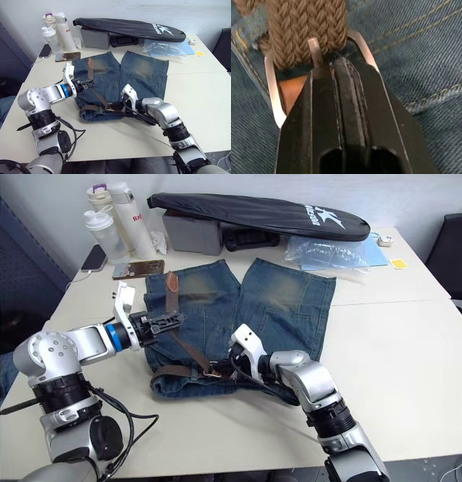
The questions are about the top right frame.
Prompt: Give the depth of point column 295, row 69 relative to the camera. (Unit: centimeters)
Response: approximately 9.6 centimeters

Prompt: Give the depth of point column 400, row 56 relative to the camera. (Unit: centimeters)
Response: approximately 11.3 centimeters

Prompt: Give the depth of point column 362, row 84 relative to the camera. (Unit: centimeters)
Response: approximately 7.2 centimeters

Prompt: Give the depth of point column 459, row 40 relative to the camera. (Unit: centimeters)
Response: approximately 11.0 centimeters

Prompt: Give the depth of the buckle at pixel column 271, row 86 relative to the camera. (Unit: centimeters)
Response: approximately 9.2 centimeters

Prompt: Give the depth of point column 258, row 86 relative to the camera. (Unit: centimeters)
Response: approximately 10.9 centimeters

